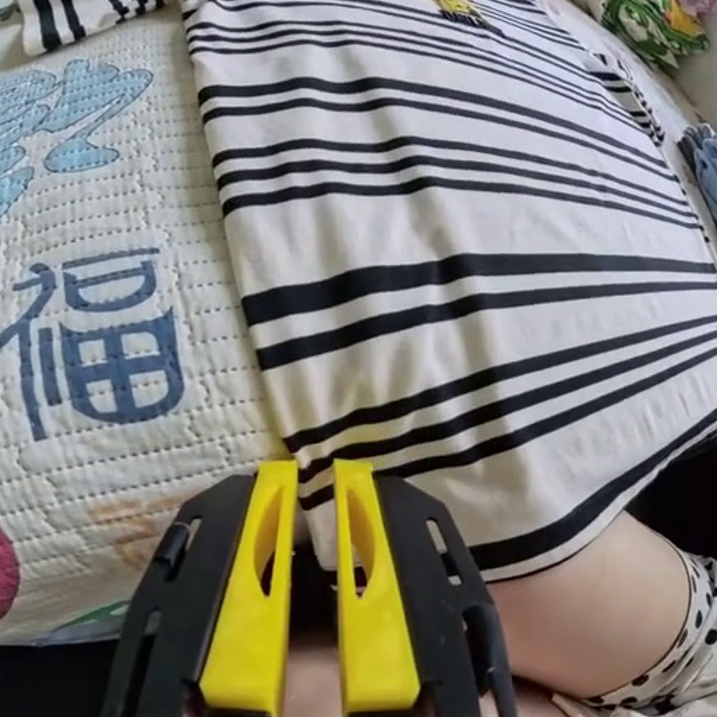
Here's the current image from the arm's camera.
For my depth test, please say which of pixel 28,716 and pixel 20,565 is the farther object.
My answer is pixel 28,716.

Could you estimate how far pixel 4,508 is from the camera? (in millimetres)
Close to 125 millimetres.

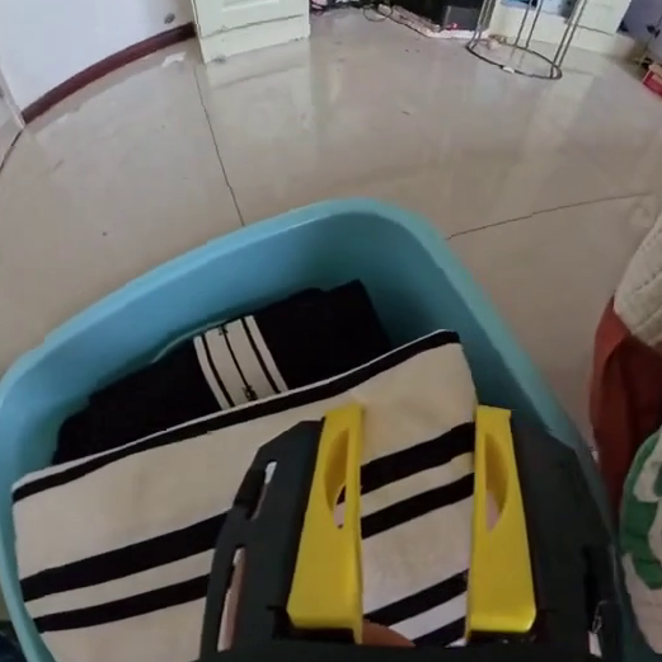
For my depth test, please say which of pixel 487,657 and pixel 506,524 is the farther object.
My answer is pixel 506,524.

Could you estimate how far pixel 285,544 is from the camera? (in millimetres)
Close to 71 millimetres.

